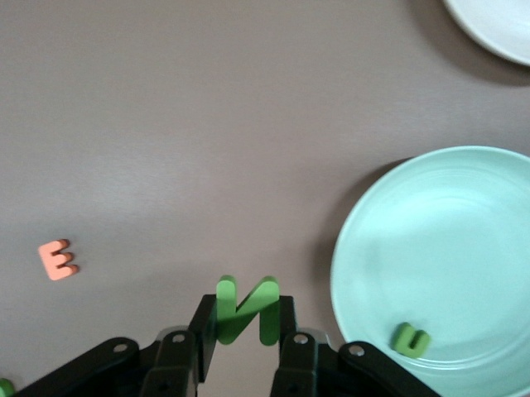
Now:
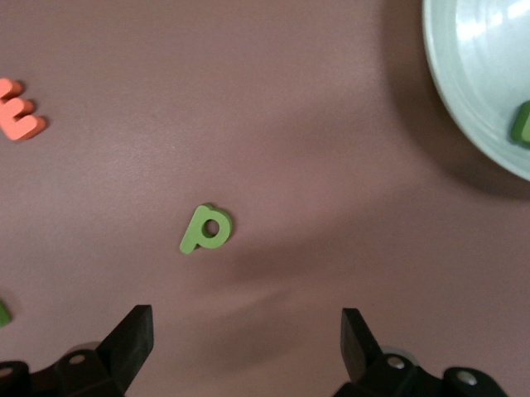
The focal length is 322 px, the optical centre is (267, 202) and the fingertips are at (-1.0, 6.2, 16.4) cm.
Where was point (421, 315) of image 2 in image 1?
out of view
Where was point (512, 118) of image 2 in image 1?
[392, 332]
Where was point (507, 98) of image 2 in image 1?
[391, 317]
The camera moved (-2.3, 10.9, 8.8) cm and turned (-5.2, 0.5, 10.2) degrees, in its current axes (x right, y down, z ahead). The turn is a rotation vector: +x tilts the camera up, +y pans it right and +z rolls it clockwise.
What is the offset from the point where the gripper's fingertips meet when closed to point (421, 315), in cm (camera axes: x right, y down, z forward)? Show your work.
Same point in image 1: out of view, so can't triangulate
Depth by eye ≈ 21.0 cm
Right of the camera = (x − centre x) × depth ÷ focal length = (421 − 267) × 21.0 ÷ 322 = 10.0 cm
Down from the camera = (y − centre y) × depth ÷ focal length = (315 − 202) × 21.0 ÷ 322 = 7.4 cm
Offset = (right, down, depth) − fingertips = (10.0, 7.4, 21.0) − (-1.0, 6.2, 16.4) = (11.0, 1.2, 4.6) cm
Between the fingers? no
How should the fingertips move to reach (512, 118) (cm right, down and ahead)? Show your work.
Same point in image 1: (392, 332)
Lens distortion: small
With the camera's turn undone = (392, 332) rotated by (5.2, -0.5, -10.2) degrees = (403, 276)
Parallax in y = 276 − 118 = 158 px
Pixels from centre = 276 − 202 = 74 px
Depth = (focal length × move down − pixels from centre × move ahead) ÷ parallax = (322 × 10.9 − 74 × 8.8) ÷ 158 = (3509.8 − 651.2) ÷ 158 = 2858.6 ÷ 158 = 18.1 cm
Right of the camera ≈ 13.9 cm
Down from the camera ≈ -4.8 cm
Offset = (right, down, depth) − fingertips = (13.9, -4.8, 18.1) − (-1.0, 6.2, 16.4) = (14.9, -11.0, 1.7) cm
Between the fingers? no
